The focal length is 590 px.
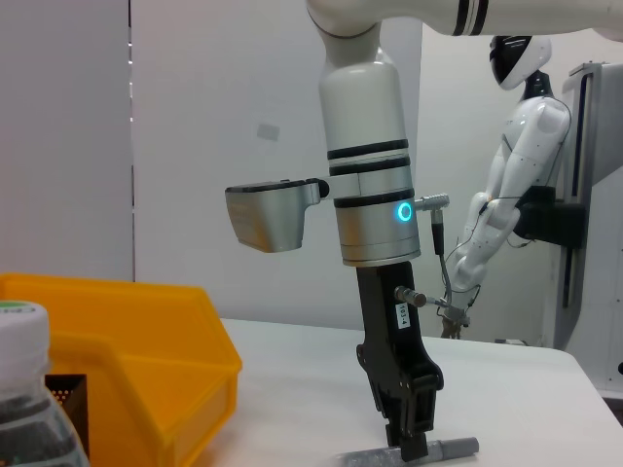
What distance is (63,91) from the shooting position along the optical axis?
70.3cm

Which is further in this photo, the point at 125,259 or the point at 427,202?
the point at 125,259

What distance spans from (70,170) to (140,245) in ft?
0.61

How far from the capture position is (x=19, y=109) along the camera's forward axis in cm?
63.1

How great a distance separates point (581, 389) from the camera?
1.994 feet

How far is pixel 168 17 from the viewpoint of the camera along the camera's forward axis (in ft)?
2.73

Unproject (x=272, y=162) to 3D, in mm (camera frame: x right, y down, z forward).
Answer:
(-46, -103, 831)

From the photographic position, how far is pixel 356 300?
832mm

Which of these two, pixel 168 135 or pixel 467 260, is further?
pixel 467 260

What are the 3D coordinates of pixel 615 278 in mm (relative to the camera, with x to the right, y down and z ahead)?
(962, 133, 1857)

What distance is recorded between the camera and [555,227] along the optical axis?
1894 millimetres

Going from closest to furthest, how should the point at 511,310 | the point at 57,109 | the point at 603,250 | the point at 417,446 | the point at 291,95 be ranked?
the point at 417,446 → the point at 57,109 → the point at 291,95 → the point at 603,250 → the point at 511,310

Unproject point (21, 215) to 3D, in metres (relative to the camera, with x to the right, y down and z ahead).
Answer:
(-0.303, -0.022, 0.641)

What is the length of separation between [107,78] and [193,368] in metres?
0.48

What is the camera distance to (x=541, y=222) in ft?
6.24

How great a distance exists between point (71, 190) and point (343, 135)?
0.44 metres

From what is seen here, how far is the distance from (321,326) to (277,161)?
243mm

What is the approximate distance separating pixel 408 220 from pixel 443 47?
7.276ft

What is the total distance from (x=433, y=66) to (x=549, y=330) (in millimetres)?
1144

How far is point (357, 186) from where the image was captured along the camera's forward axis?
1.330ft

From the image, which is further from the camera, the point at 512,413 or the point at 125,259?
the point at 125,259

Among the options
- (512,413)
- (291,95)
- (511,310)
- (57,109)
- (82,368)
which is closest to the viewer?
(82,368)

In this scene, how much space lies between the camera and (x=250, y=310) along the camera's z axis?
86.0cm
